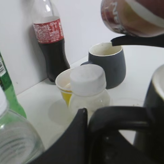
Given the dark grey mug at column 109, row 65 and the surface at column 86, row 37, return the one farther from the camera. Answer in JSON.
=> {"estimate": "surface at column 86, row 37"}
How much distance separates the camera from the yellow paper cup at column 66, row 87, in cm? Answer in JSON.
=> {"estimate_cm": 27.8}
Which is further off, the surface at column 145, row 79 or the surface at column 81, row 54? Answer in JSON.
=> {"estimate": "surface at column 81, row 54"}
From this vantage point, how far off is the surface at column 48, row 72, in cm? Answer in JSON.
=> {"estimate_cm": 43.1}
